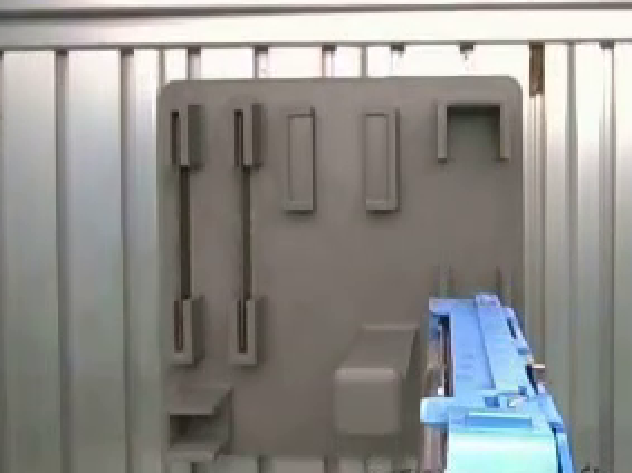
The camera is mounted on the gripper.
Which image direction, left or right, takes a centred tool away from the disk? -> left
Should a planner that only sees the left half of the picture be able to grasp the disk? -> no
